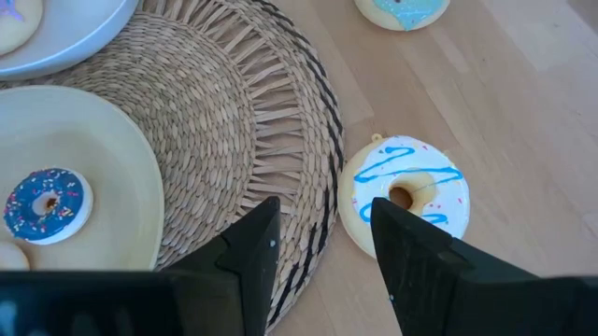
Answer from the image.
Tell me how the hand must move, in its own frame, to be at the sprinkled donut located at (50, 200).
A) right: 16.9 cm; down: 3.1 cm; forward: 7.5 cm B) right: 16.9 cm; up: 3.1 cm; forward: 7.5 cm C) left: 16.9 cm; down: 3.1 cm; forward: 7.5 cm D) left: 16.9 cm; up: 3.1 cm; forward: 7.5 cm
C) left: 16.9 cm; down: 3.1 cm; forward: 7.5 cm
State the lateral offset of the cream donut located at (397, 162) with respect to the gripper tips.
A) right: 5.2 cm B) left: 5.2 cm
A) right: 5.2 cm
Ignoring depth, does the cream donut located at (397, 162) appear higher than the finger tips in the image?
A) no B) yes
B) yes
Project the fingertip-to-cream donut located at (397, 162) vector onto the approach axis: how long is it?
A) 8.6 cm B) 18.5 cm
A) 8.6 cm
